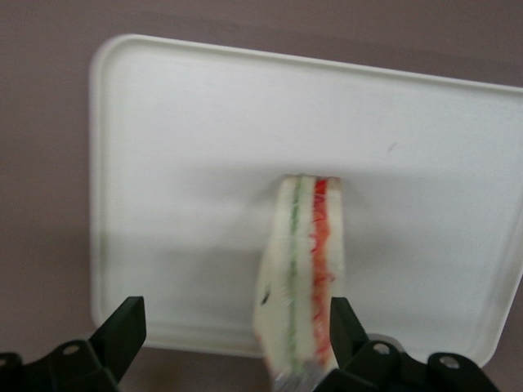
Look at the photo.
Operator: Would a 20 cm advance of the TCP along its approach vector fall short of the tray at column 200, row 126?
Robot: No.
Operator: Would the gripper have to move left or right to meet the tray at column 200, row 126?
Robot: Left.
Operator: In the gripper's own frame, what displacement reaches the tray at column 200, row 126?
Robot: Left by 3.9 cm, up by 9.6 cm, forward by 11.5 cm.
